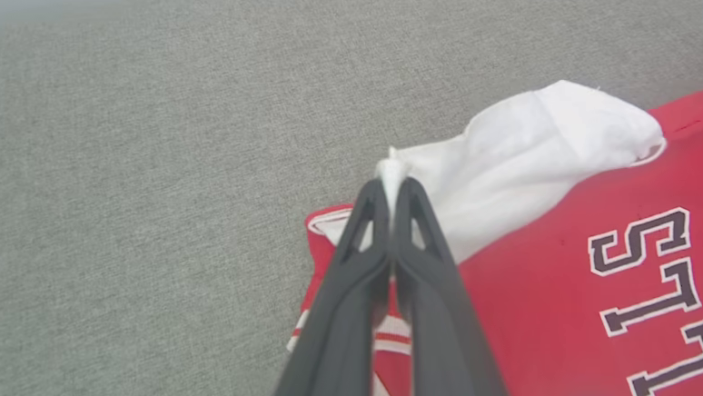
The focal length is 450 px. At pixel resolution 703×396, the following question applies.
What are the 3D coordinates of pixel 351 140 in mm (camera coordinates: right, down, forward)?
(0, -36, 274)

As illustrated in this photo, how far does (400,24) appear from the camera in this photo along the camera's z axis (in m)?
0.324

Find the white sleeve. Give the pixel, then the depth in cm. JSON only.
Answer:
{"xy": [529, 152], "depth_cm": 13.4}

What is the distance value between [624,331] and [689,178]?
114 mm

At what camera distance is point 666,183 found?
25.5 centimetres

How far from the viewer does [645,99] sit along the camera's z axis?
0.285 metres

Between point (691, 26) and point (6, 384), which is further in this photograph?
point (691, 26)

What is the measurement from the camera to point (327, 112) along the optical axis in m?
0.285

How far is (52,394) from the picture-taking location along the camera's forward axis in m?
0.221

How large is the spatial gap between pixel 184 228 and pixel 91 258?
47 millimetres

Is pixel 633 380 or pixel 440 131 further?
pixel 440 131

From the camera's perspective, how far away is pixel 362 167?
0.871ft

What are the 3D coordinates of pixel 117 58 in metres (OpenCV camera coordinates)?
(-0.159, -0.096, 0.318)

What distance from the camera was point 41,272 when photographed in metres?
0.246

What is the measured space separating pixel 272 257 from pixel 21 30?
268 millimetres

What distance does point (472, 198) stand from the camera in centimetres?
13.4

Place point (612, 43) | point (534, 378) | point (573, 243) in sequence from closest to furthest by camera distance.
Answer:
point (534, 378) → point (573, 243) → point (612, 43)

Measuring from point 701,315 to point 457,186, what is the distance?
19.5 cm
